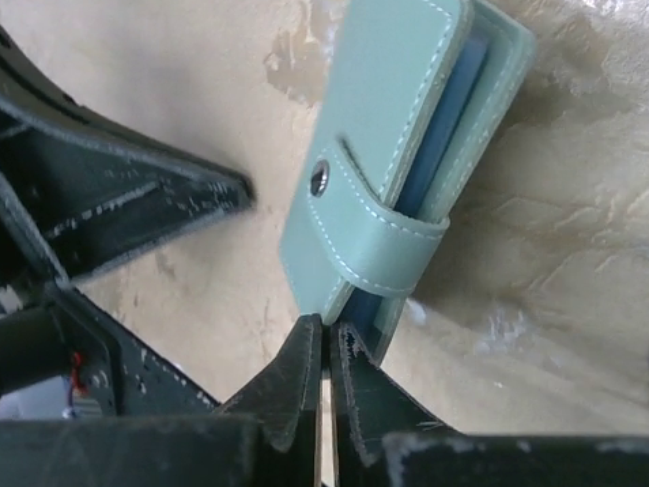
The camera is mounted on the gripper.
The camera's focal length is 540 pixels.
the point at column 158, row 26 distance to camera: 0.262 meters
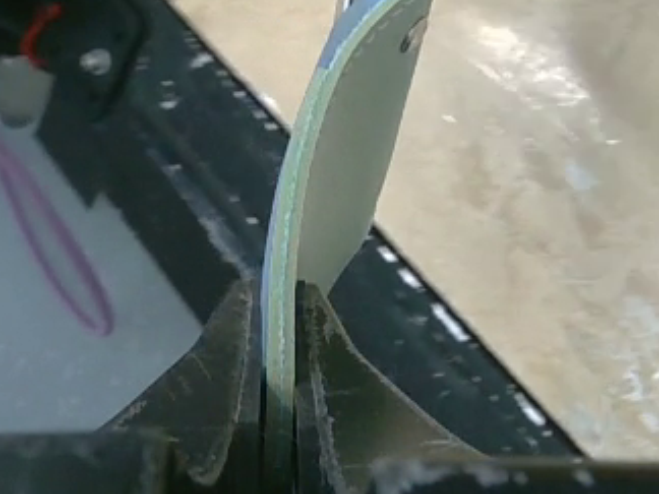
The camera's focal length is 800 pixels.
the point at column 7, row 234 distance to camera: 0.503 meters
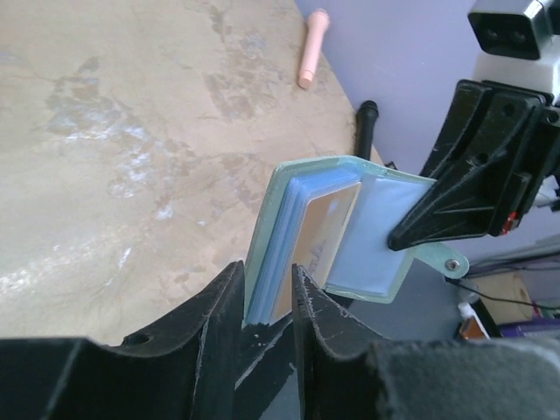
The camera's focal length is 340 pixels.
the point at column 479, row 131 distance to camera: 0.221 meters
